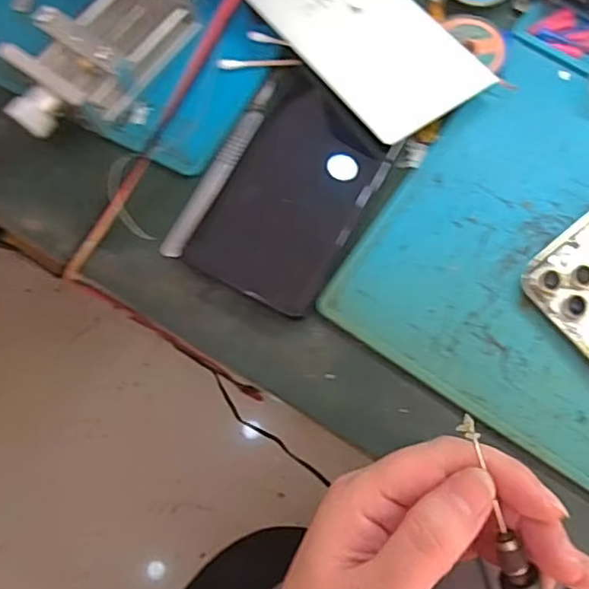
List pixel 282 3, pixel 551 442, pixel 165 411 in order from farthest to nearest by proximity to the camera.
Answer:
pixel 165 411, pixel 282 3, pixel 551 442

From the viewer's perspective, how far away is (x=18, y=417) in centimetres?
110.9

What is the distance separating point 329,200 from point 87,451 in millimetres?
896

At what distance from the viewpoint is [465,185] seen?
321 millimetres

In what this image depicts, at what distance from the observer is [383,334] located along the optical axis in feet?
0.99

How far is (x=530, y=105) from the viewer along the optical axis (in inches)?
12.89

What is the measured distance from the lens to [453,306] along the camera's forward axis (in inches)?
11.89

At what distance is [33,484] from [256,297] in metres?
0.92

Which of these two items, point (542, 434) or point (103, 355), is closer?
point (542, 434)

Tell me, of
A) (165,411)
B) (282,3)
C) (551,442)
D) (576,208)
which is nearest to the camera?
(551,442)

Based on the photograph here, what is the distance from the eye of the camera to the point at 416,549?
0.631 feet

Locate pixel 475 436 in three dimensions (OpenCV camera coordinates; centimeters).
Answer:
(6.5, 5.1, 20.4)

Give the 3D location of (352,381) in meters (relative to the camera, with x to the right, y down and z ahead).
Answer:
(0.031, 0.044, 0.299)

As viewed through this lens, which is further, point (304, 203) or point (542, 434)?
point (304, 203)

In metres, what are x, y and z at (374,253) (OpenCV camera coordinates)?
(0.044, -0.022, 0.314)

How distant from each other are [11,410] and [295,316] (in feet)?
3.14

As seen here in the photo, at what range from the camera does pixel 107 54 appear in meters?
0.33

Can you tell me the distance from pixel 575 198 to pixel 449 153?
7.5 cm

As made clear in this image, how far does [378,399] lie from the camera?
29.5 cm

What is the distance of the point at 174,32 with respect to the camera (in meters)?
0.35

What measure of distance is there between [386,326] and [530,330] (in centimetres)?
7.5

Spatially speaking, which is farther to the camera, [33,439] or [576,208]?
[33,439]

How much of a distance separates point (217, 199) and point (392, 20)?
146 mm
